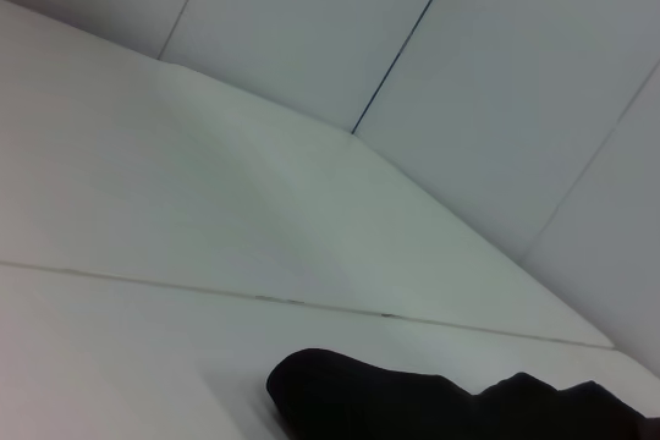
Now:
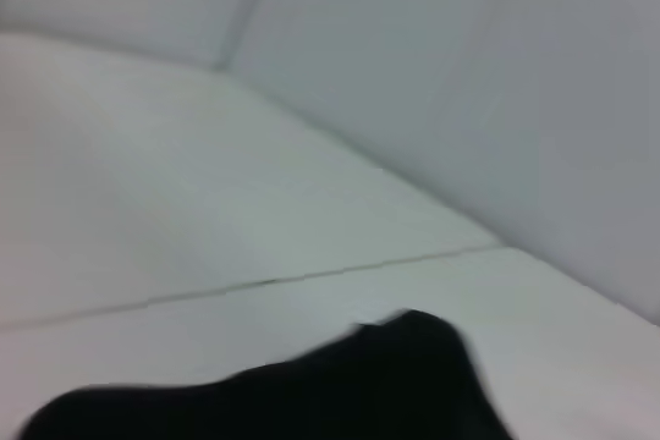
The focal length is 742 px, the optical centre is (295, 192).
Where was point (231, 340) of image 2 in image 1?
[367, 353]
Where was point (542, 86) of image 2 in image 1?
out of view
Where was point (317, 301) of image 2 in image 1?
[446, 347]
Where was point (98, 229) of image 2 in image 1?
[263, 229]
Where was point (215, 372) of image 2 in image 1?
hidden
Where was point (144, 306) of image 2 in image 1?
[296, 301]
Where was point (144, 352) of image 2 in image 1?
[293, 337]
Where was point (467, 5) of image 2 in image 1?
[643, 116]
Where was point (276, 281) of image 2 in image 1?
[411, 319]
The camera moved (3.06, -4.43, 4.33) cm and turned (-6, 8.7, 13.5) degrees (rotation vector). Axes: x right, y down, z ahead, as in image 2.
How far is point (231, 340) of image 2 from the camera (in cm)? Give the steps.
In image 1: (367, 353)
Lens distortion: small
Corrected for the turn = (367, 353) rotated by (6, -8.7, -13.5) degrees = (281, 265)
Shift in y = 265 - 340 = -75 px
Pixels from centre = 265 - 192 = 73 px
Depth = (focal length × move down - pixels from centre × move ahead) / shift = (742 × (-4.43) - 73 × 4.33) / (-75) = (-3287.06 - 316.09) / (-75) = -3603.15 / (-75) = 48.0 cm
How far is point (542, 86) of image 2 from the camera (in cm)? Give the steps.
In image 1: out of view, so can't triangulate
Estimated depth ≈ 88.3 cm
